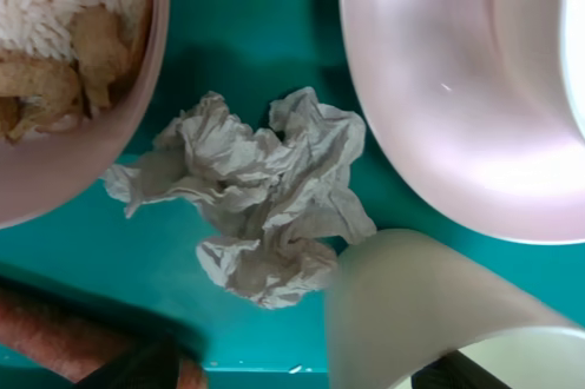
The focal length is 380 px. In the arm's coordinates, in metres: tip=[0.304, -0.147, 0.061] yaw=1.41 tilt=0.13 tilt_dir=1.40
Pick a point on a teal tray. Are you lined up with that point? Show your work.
Teal tray: pixel (255, 48)
Going straight down, the gripper lands at: (283, 282)
Offset right in the image ≈ -0.005 m
Offset up in the image ≈ 0.065 m
Image right, in the arm's axes = (cos(yaw), sin(yaw)) = (cos(1.41), sin(1.41)) = (0.160, 0.987)
Image up, in the arm's axes = (-sin(yaw), cos(yaw)) = (-0.987, 0.160)
Move = offset right × image right + offset up × image up = -0.005 × (0.160, 0.987) + 0.065 × (-0.987, 0.160) = (-0.065, 0.005) m
Goal = tip + move = (0.304, -0.147) + (-0.065, 0.005) = (0.239, -0.142) m
Length of the move = √((-0.065)² + 0.005²) = 0.065 m
Lined up (within 0.02 m)? 0.065 ≥ 0.02, so no
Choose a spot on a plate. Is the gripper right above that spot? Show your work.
Plate: pixel (493, 160)
Going straight down, the gripper lands at: (283, 282)
Offset right in the image ≈ 0.083 m
Offset up in the image ≈ 0.027 m
Image right, in the arm's axes = (cos(yaw), sin(yaw)) = (cos(1.41), sin(1.41)) = (0.160, 0.987)
Image up, in the arm's axes = (-sin(yaw), cos(yaw)) = (-0.987, 0.160)
Move = offset right × image right + offset up × image up = 0.083 × (0.160, 0.987) + 0.027 × (-0.987, 0.160) = (-0.013, 0.086) m
Goal = tip + move = (0.304, -0.147) + (-0.013, 0.086) = (0.291, -0.061) m
Length of the move = √((-0.013)² + 0.086²) = 0.087 m
Lined up (within 0.02 m)? 0.087 ≥ 0.02, so no
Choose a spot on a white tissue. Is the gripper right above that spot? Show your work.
White tissue: pixel (263, 183)
Going straight down, the gripper lands at: (283, 282)
Offset right in the image ≈ -0.005 m
Offset up in the image ≈ 0.027 m
Image right, in the arm's axes = (cos(yaw), sin(yaw)) = (cos(1.41), sin(1.41)) = (0.160, 0.987)
Image up, in the arm's axes = (-sin(yaw), cos(yaw)) = (-0.987, 0.160)
Move = offset right × image right + offset up × image up = -0.005 × (0.160, 0.987) + 0.027 × (-0.987, 0.160) = (-0.027, -0.001) m
Goal = tip + move = (0.304, -0.147) + (-0.027, -0.001) = (0.277, -0.148) m
Length of the move = √((-0.027)² + (-0.001)²) = 0.027 m
Lined up (within 0.02 m)? 0.027 ≥ 0.02, so no
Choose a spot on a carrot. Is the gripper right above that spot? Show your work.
Carrot: pixel (58, 340)
Going straight down, the gripper lands at: (283, 282)
Offset right in the image ≈ -0.087 m
Offset up in the image ≈ -0.038 m
Image right, in the arm's axes = (cos(yaw), sin(yaw)) = (cos(1.41), sin(1.41)) = (0.160, 0.987)
Image up, in the arm's axes = (-sin(yaw), cos(yaw)) = (-0.987, 0.160)
Move = offset right × image right + offset up × image up = -0.087 × (0.160, 0.987) + (-0.038) × (-0.987, 0.160) = (0.024, -0.092) m
Goal = tip + move = (0.304, -0.147) + (0.024, -0.092) = (0.328, -0.239) m
Length of the move = √(0.024² + (-0.092)²) = 0.095 m
Lined up (within 0.02 m)? 0.095 ≥ 0.02, so no
